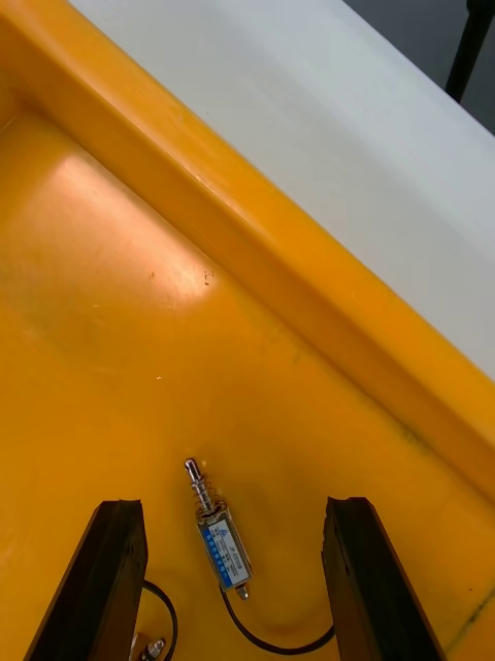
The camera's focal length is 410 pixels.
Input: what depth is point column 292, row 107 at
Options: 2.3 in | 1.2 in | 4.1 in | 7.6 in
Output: 7.6 in
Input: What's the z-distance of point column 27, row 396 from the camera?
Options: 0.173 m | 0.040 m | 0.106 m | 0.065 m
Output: 0.173 m
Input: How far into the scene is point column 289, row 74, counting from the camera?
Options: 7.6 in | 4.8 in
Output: 7.6 in
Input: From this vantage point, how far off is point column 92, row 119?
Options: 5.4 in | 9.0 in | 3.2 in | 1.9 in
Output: 5.4 in
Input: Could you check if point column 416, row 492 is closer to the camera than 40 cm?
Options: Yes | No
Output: Yes
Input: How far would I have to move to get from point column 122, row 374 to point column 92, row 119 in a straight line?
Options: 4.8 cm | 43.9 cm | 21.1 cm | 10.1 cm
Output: 10.1 cm
